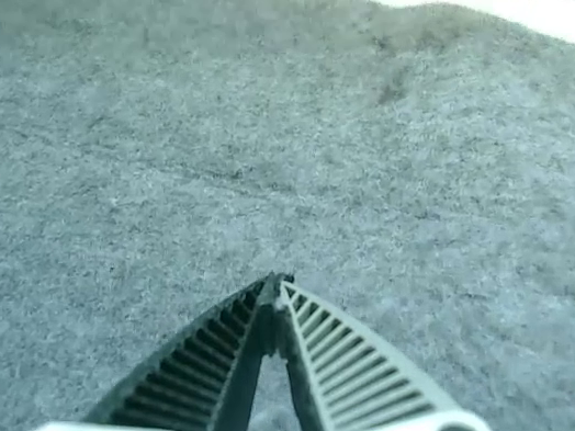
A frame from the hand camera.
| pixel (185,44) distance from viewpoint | 30.2 centimeters |
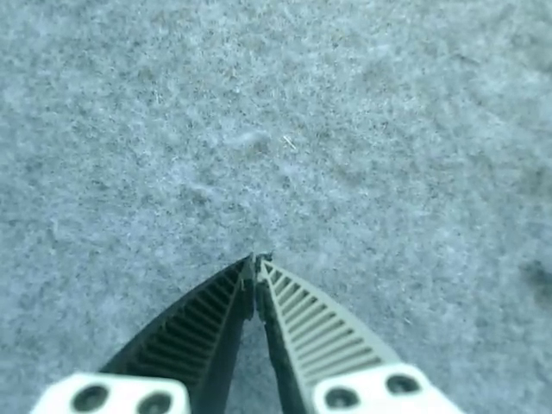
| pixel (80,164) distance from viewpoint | 14.4 centimeters |
